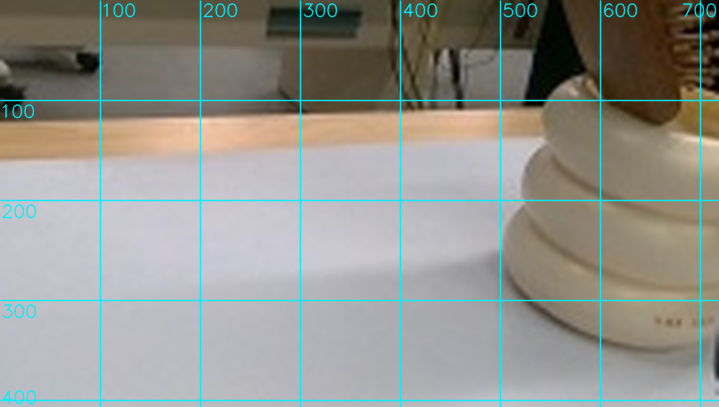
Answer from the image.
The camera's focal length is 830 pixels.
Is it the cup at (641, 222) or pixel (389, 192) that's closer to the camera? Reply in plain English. The cup at (641, 222) is the nearer one.
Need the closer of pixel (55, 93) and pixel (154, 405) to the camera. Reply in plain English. Pixel (154, 405) sits closer.
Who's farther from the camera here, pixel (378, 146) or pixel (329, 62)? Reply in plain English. Pixel (329, 62), by depth.
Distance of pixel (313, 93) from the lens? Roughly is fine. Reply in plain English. Depth: 2.2 m.
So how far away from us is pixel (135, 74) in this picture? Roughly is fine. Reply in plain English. It's roughly 2.2 m from the lens.
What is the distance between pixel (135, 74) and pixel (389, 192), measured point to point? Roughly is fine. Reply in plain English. About 1.9 m.
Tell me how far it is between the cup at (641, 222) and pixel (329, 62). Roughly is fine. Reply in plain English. 1.8 m or so.
